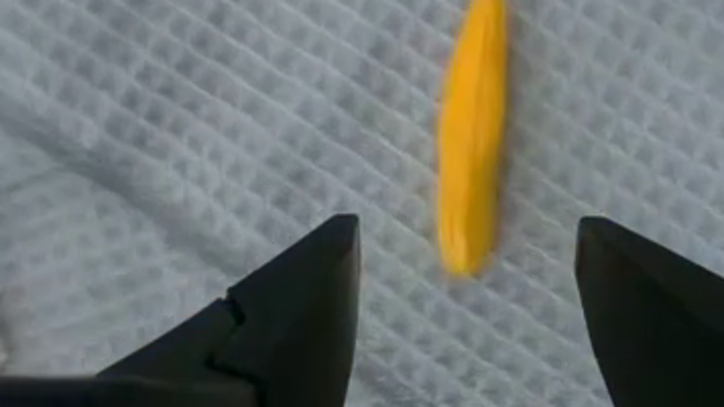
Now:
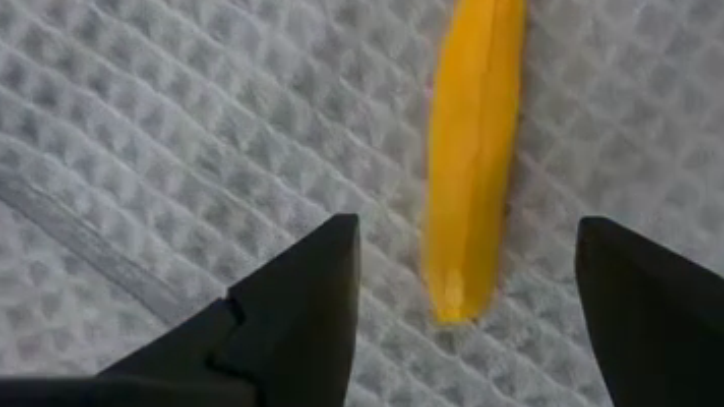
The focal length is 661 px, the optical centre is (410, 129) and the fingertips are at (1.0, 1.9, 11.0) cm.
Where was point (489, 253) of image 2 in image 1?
[486, 223]
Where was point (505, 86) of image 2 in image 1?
[495, 98]
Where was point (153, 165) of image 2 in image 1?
[233, 165]
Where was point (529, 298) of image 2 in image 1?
[518, 259]
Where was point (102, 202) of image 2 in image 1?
[194, 194]
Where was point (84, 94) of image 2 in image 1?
[182, 113]
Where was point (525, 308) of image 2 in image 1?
[516, 267]
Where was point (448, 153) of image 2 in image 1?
[452, 150]
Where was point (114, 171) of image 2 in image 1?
[203, 170]
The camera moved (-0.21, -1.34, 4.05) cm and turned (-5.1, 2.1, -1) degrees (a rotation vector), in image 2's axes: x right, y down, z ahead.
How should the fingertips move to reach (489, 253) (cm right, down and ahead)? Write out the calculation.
Same point in image 1: (486, 223)
Lens distortion: small
Without the rotation = (486, 223) rotated by (5.1, -2.1, 1) degrees = (460, 164)
Disparity in y = 164 - 253 = -89 px
Pixels from centre = 164 - 129 = 35 px
Depth = (focal length · move down - pixels from centre · move ahead) / disparity = (661 · (-1.34) - 35 · 4.05) / (-89) = (-885.74 - 141.75) / (-89) = -1027.49 / (-89) = 11.5 cm
Right of the camera = (x - centre x) · depth / focal length = (489 - 410) · 11.5 / 661 = 1.4 cm
Down from the camera = (y - centre y) · depth / focal length = (253 - 129) · 11.5 / 661 = 2.2 cm
From the fingertips = (right, down, depth) - fingertips = (1.4, 2.2, 11.5) - (1.0, 1.9, 11.0) = (0.4, 0.3, 0.5) cm
Between the fingers? maybe
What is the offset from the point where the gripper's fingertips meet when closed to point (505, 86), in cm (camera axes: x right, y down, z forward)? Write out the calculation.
Same point in image 1: (495, 98)
Lens distortion: small
Without the rotation = (495, 98) rotated by (5.1, -2.1, 1) degrees = (472, 40)
Disparity in y = 40 - 86 = -46 px
Pixels from centre = 40 - 129 = -89 px
Depth = (focal length · move down - pixels from centre · move ahead) / disparity = (661 · (-1.34) - (-89) · 4.05) / (-46) = (-885.74 - (-360.45)) / (-46) = -525.29 / (-46) = 11.4 cm
Right of the camera = (x - centre x) · depth / focal length = (505 - 410) · 11.4 / 661 = 1.6 cm
Down from the camera = (y - centre y) · depth / focal length = (86 - 129) · 11.4 / 661 = -0.7 cm
From the fingertips = (right, down, depth) - fingertips = (1.6, -0.7, 11.4) - (1.0, 1.9, 11.0) = (0.6, -2.6, 0.4) cm
Between the fingers? no
